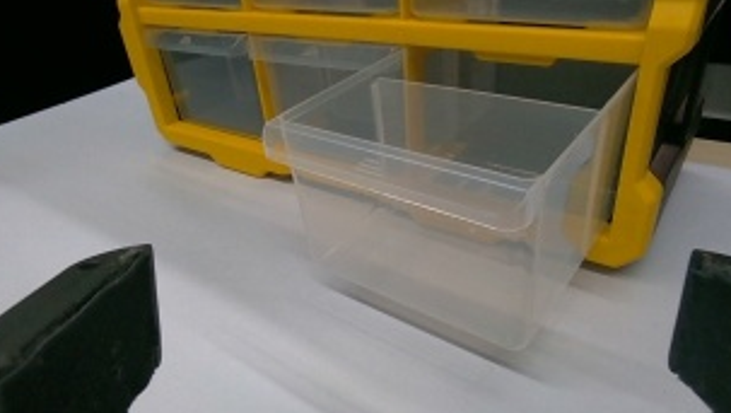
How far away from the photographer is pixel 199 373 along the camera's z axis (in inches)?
9.36

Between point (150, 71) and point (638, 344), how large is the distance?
39.7 centimetres

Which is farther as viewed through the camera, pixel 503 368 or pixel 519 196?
pixel 503 368

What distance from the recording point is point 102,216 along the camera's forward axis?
37.8cm

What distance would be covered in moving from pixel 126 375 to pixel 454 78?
0.250m

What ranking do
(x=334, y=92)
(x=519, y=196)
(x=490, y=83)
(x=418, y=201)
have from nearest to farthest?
(x=519, y=196) < (x=418, y=201) < (x=334, y=92) < (x=490, y=83)

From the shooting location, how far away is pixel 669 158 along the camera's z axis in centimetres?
27.3

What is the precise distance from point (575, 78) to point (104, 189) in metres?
0.351

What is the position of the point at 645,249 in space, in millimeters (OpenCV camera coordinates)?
(137, 21, 257)

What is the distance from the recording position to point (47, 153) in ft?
1.630

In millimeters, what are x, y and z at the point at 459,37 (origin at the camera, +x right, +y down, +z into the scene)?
(47, -84, 263)

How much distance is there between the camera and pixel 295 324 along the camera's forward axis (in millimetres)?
260

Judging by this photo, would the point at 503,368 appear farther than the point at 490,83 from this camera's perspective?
No

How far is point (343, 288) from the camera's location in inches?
10.99

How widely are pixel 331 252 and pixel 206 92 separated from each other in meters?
0.231

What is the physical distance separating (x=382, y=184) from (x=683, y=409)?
0.143 meters

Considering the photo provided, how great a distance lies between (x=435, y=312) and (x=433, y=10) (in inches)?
6.02

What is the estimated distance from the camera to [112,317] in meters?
0.074

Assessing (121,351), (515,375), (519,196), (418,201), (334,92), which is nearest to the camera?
(121,351)

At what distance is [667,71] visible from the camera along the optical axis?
21.7 centimetres

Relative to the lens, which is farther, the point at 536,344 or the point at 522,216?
the point at 536,344

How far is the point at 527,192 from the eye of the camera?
0.517 feet

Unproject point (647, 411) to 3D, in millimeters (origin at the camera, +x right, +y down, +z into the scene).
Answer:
(107, 78, 197)
